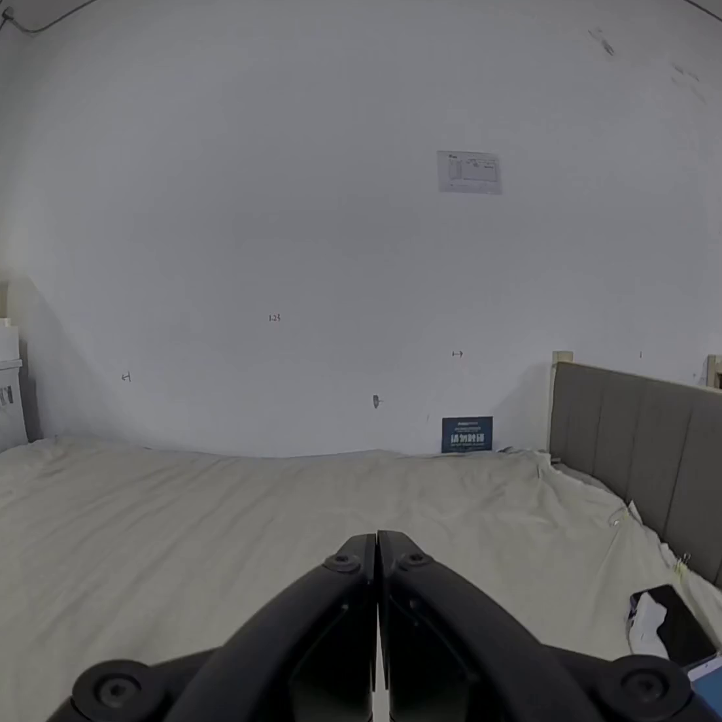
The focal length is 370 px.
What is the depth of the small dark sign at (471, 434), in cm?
130.6
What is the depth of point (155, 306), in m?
1.200
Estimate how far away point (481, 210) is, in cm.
115.8
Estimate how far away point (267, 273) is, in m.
1.188
